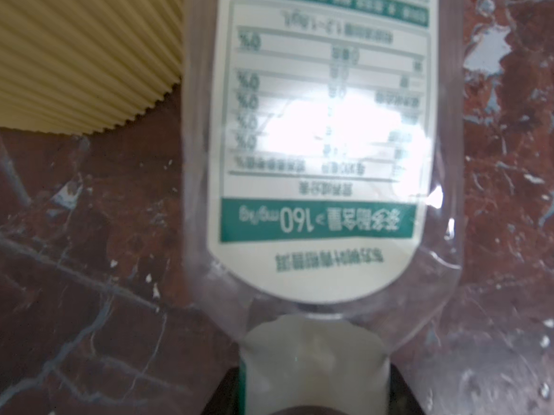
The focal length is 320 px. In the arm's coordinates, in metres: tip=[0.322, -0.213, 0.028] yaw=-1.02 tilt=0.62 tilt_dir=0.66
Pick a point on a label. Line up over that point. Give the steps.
Label: pixel (321, 120)
Spot straight below the gripper: (313, 366)
Gap right in the image ≈ 0.006 m
Gap up in the image ≈ 0.061 m
Image right, in the arm's axes = (cos(yaw), sin(yaw)) = (cos(-1.02), sin(-1.02)) = (0.523, -0.852)
Image up, in the arm's axes = (-sin(yaw), cos(yaw)) = (0.852, 0.523)
Move = gap right · image right + gap up · image up = 0.006 · (0.523, -0.852) + 0.061 · (0.852, 0.523) = (0.055, 0.027) m
Goal = tip + move = (0.322, -0.213) + (0.055, 0.027) = (0.377, -0.186) m
Distance to move = √(0.055² + 0.027²) = 0.061 m
Lined up already (within 0.02 m)? 0.061 ≥ 0.02, so no
